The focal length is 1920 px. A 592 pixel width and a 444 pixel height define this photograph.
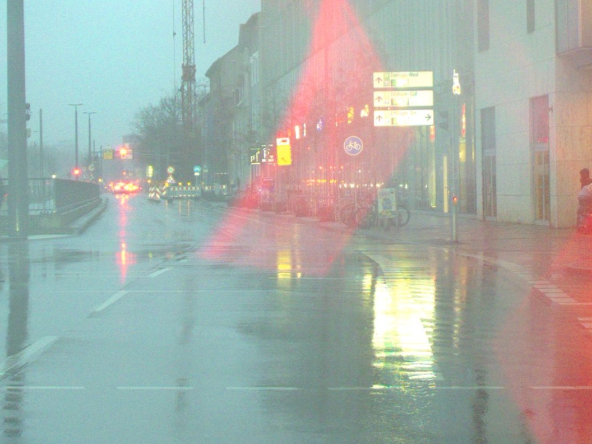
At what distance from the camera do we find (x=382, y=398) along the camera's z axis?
56.9 meters

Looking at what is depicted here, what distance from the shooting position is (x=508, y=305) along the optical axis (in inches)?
2231

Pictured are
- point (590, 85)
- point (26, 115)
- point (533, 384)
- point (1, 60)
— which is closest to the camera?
point (1, 60)

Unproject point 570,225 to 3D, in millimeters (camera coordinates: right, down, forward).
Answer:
(7316, 101, 51423)

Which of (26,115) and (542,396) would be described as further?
(542,396)

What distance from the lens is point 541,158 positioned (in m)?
55.0

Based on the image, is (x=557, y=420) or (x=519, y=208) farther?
(x=519, y=208)

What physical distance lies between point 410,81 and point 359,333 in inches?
297

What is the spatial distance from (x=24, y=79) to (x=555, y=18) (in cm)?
1571

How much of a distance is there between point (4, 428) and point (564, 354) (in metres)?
41.4

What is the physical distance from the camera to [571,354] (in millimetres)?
51283

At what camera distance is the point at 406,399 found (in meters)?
57.0

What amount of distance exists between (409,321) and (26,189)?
15521 millimetres

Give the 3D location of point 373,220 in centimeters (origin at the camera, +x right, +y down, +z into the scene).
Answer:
(248, -6, 6179)

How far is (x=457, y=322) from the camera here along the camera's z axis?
5703 cm

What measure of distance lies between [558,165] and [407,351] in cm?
779

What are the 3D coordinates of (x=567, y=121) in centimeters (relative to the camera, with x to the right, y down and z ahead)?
(726, -266, 5157)

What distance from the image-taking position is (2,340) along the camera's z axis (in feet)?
130

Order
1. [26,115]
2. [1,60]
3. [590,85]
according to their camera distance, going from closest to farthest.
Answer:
[1,60], [26,115], [590,85]

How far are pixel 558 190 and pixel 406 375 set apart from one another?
7.76 metres

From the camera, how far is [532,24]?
56.1m

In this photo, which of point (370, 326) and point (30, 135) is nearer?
point (30, 135)

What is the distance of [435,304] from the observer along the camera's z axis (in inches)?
2247
